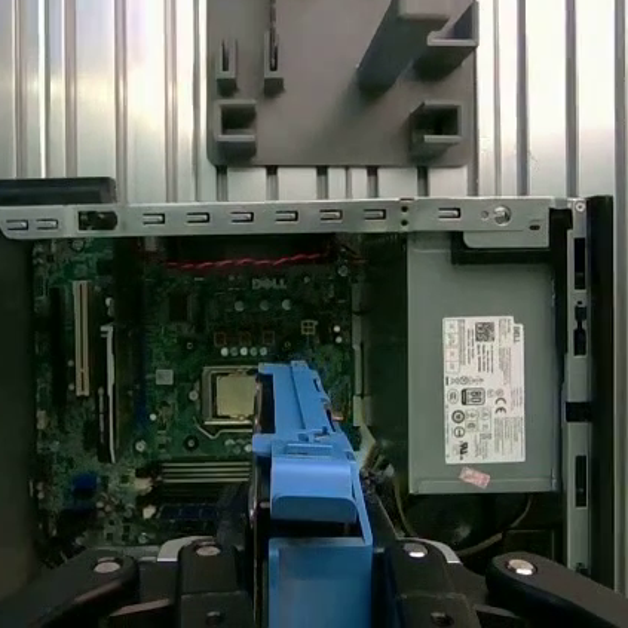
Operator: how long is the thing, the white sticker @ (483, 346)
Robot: 77 mm
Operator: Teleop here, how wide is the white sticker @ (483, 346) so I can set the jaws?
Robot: 41 mm
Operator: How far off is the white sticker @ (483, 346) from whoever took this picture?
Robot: 308 mm
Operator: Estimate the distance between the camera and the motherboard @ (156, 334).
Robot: 450 mm
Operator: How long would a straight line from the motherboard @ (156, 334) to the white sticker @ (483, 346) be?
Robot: 242 mm
